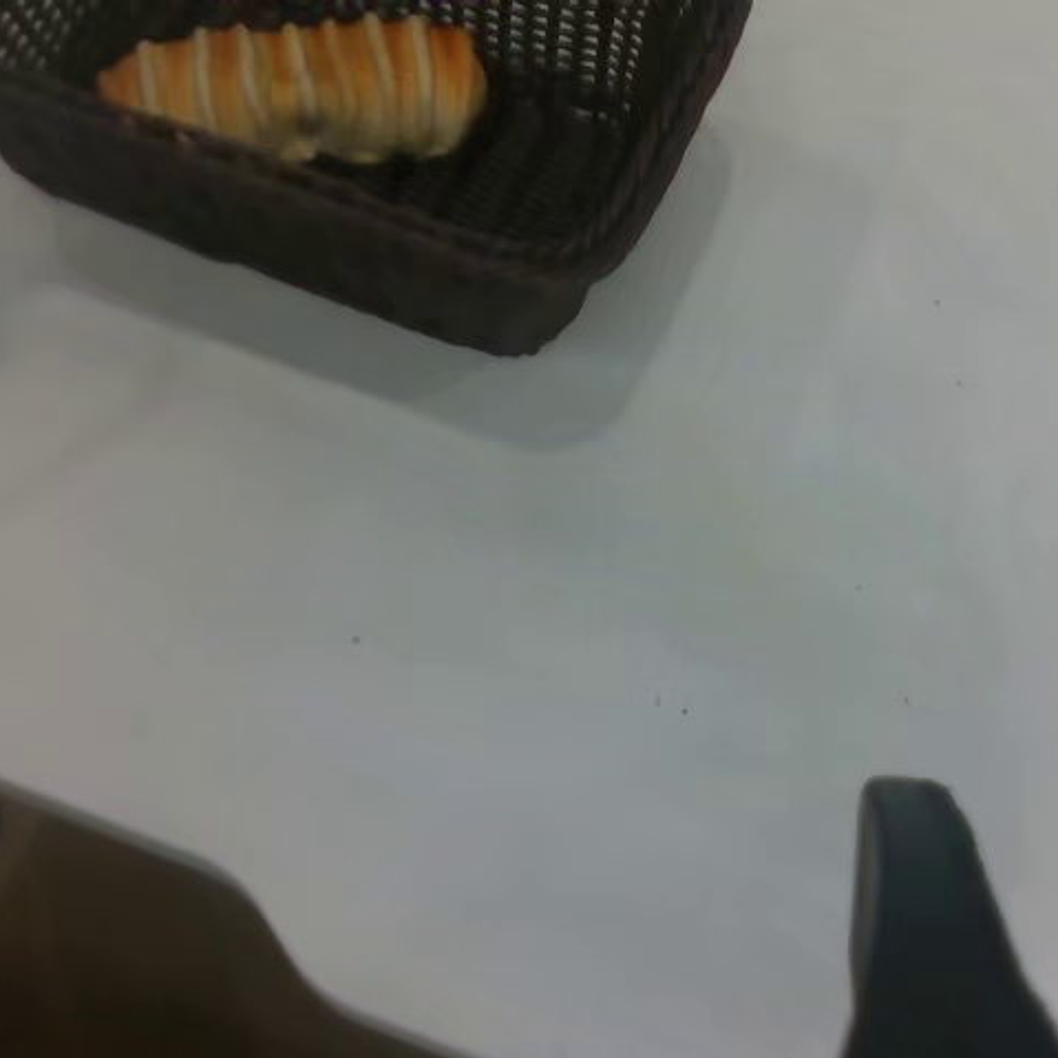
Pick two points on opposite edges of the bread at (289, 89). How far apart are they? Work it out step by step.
True size ≈ 15.1 cm
Opposite edges: (98, 89), (484, 89)
Size in pixels = 484 − 98 = 386 px
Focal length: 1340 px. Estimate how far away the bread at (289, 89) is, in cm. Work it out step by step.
Depth = focal length × true size ÷ size in pixels = 1340 × 15.1 ÷ 386 = 52.4 cm
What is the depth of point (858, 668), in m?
0.482
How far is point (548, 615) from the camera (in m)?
0.483
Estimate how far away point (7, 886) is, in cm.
114.1
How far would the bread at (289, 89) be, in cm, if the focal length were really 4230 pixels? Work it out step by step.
Depth = focal length × true size ÷ size in pixels = 4230 × 15.1 ÷ 386 = 165.5 cm
